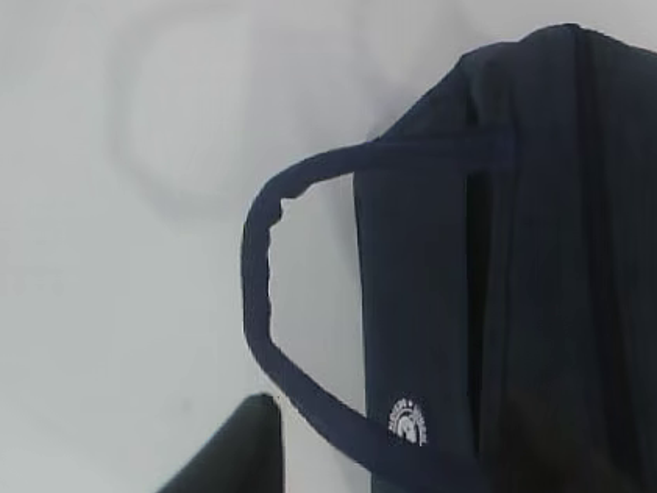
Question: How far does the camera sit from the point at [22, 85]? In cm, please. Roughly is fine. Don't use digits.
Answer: forty-one centimetres

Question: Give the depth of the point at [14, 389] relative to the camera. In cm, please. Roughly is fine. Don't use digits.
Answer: thirty-nine centimetres

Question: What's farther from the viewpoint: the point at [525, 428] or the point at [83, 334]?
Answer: the point at [83, 334]

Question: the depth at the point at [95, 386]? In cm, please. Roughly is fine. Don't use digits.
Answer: thirty-nine centimetres

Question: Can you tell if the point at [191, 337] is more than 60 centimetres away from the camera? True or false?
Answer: false

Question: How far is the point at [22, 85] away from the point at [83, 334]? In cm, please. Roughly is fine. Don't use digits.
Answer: thirteen centimetres

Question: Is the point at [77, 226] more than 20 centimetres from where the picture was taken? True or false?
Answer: true

